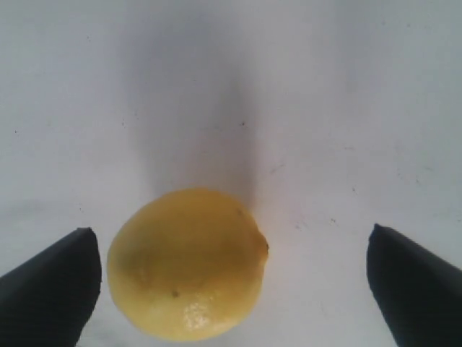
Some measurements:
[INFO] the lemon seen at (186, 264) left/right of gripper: left
